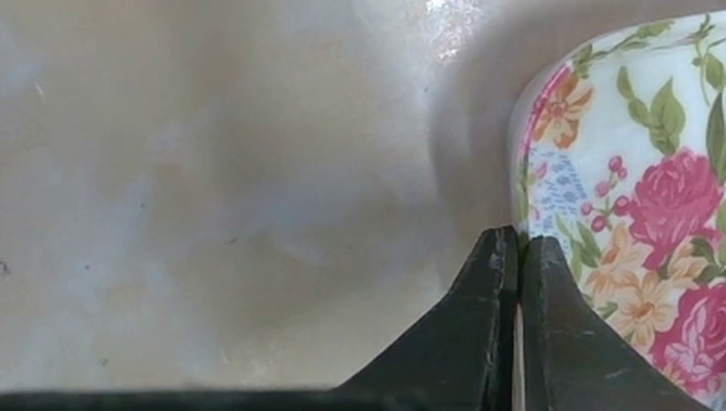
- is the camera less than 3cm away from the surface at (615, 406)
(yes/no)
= No.
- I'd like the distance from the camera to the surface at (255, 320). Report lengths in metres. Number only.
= 0.149
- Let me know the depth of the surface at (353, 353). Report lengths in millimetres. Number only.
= 158
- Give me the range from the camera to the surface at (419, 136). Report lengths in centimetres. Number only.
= 14.7
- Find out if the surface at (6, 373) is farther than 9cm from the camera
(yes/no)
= Yes.
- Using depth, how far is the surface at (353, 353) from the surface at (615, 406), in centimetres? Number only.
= 8.9
